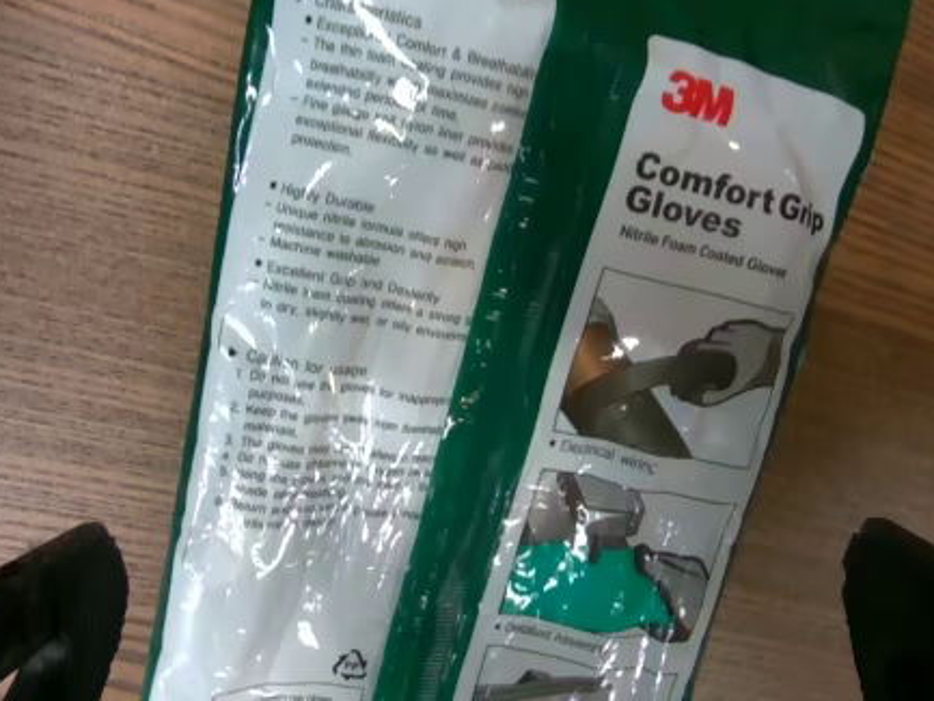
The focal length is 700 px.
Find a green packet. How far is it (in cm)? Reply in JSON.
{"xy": [557, 111], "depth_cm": 13.9}
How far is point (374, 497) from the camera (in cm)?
15.4
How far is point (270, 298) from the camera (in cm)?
13.9
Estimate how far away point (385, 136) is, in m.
0.136
